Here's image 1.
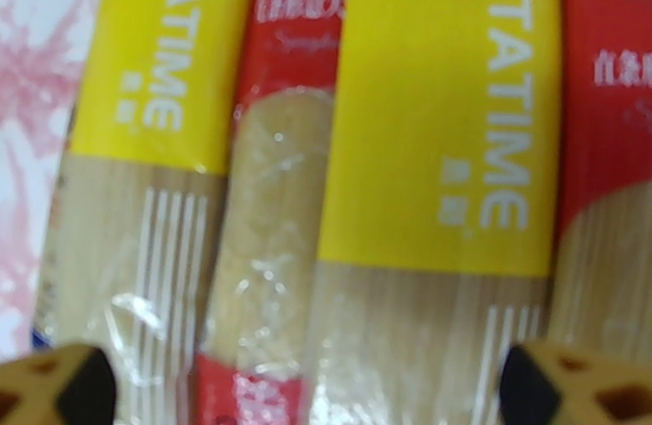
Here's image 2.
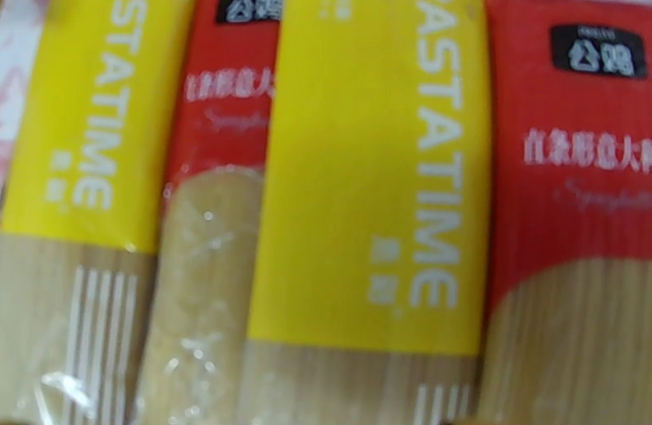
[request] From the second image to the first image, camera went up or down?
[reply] down
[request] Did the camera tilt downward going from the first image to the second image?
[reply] no
